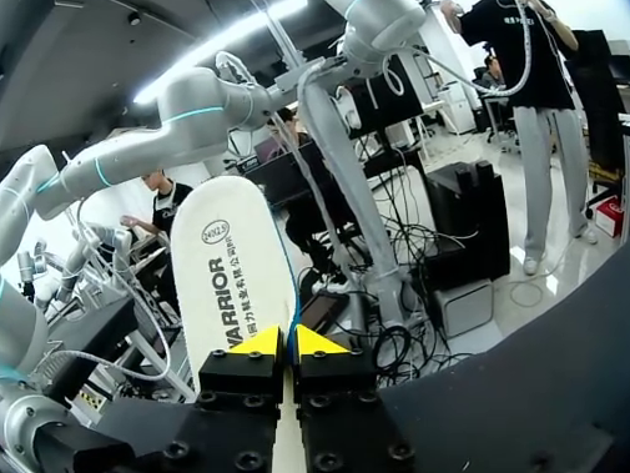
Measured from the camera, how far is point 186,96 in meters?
0.372

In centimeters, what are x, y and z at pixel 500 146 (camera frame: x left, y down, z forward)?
(-276.1, -127.6, 299.8)

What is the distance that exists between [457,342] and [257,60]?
5316mm

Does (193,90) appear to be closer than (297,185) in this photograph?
Yes

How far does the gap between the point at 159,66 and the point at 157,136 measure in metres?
4.221

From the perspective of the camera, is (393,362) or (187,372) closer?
(393,362)

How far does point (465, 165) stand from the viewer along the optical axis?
1189mm

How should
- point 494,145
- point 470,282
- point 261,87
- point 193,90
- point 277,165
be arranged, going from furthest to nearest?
1. point 494,145
2. point 277,165
3. point 470,282
4. point 261,87
5. point 193,90

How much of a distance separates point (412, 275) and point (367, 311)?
0.262m

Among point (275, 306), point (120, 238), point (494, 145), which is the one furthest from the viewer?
point (494, 145)

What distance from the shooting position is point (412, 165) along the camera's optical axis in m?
1.250

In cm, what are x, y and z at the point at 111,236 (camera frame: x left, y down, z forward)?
(120.8, 0.5, 123.7)

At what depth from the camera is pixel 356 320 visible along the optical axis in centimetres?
103.1

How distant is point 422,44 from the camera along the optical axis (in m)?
4.498

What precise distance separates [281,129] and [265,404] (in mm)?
1005

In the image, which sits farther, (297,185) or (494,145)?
(494,145)

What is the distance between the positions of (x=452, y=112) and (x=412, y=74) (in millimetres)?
1754

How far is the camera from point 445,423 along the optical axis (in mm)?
179

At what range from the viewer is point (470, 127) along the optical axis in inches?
164.75

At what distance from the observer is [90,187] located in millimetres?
387

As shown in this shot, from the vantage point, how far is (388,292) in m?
1.089

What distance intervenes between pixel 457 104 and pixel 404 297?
472.4 cm

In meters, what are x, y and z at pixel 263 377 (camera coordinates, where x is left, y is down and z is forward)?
(0.015, 0.044, 0.073)
